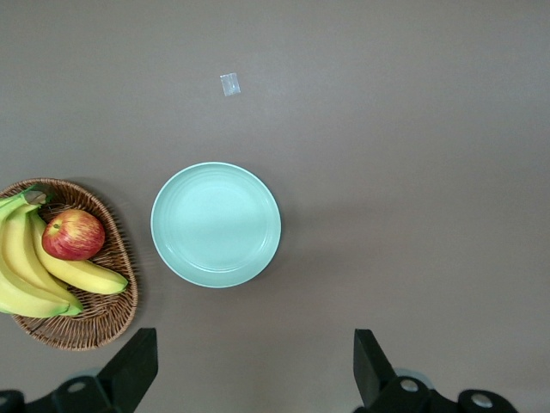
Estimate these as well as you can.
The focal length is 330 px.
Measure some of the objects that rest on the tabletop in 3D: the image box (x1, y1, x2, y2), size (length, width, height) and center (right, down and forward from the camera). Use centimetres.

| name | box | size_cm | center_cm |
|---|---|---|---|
| turquoise plate | [150, 163, 281, 288] | [19.3, 19.3, 1.9] | [-9.0, 3.0, 52.4] |

